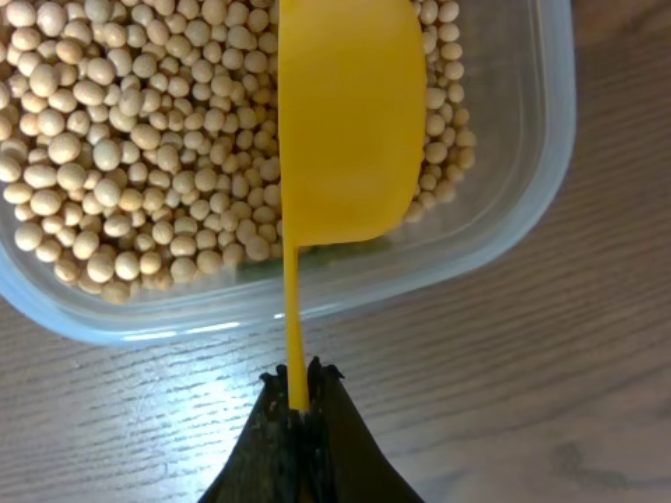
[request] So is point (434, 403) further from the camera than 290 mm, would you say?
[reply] Nope.
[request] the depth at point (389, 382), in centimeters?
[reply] 21.3
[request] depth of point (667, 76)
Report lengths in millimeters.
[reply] 206
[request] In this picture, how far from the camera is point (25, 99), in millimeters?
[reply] 110
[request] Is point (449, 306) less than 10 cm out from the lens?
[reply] Nope.
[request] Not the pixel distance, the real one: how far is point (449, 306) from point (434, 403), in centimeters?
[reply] 4.7
